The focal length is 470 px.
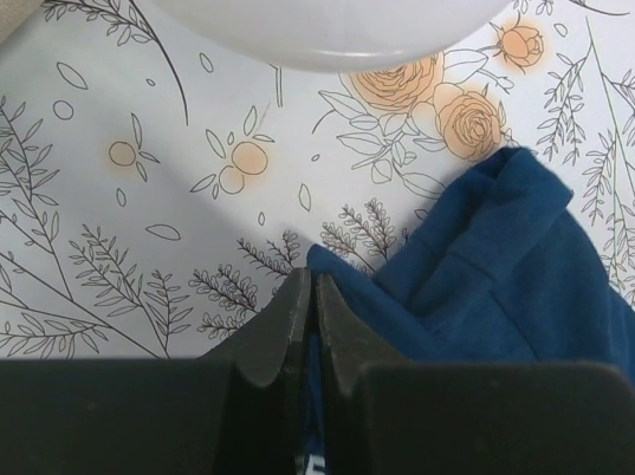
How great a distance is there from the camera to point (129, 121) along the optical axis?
152 millimetres

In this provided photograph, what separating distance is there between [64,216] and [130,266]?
2.6 centimetres

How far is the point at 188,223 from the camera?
16.0 centimetres

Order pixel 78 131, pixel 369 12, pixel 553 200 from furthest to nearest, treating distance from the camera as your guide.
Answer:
pixel 553 200 > pixel 78 131 > pixel 369 12

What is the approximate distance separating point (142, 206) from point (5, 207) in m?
0.04

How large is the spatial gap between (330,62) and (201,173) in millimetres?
106

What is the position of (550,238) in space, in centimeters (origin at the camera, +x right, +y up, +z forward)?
(9.4, 0.0, 18.6)

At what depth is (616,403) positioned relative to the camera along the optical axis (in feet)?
0.10

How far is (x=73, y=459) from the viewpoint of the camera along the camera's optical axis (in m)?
0.03

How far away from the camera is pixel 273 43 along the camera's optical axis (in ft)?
0.20

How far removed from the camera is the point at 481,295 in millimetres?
180

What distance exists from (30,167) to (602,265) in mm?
216

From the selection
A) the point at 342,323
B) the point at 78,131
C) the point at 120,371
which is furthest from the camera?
the point at 78,131

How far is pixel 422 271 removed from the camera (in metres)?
0.18

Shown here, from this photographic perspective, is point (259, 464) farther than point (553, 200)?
No

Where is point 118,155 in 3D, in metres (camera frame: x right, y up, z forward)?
(-0.066, 0.027, 0.153)

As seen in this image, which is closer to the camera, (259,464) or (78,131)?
(259,464)

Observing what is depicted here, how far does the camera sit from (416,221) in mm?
181

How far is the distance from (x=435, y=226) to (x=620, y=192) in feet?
0.30

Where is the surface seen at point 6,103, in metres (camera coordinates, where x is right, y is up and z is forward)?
(-0.098, 0.042, 0.143)

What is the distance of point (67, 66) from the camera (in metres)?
0.15

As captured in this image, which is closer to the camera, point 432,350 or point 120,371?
point 120,371

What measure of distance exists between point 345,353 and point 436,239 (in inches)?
4.21
